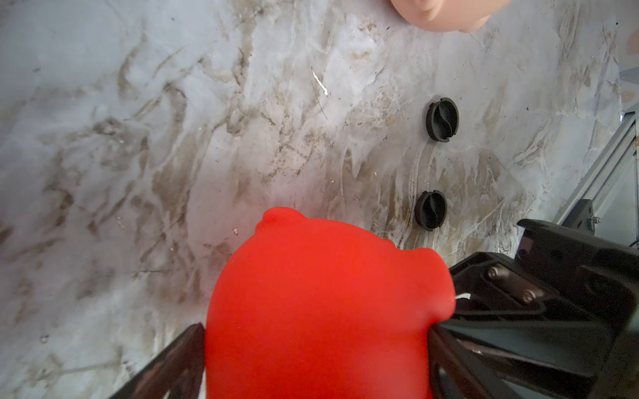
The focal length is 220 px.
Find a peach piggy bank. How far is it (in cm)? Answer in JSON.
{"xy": [327, 304], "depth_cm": 7.7}
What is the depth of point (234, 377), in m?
0.07
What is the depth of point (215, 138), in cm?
13.4
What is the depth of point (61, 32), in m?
0.10
